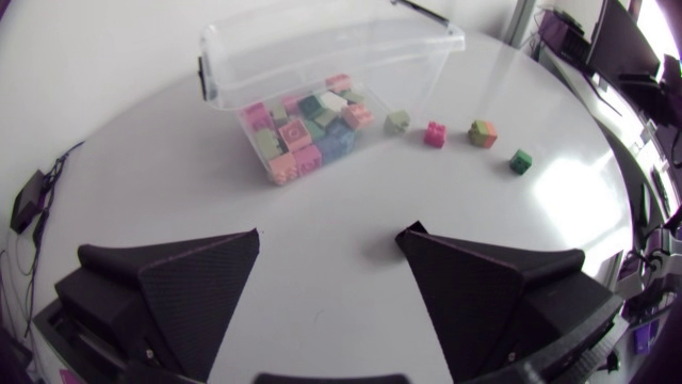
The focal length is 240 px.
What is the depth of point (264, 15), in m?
0.258
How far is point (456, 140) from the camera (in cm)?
36.0
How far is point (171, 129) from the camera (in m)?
0.383
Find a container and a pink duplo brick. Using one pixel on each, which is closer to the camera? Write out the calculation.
Container: pixel (318, 65), depth ≈ 17.0 cm
Pink duplo brick: pixel (309, 156), depth ≈ 28.7 cm
Comparison: 17.0 < 28.7
Closer: container
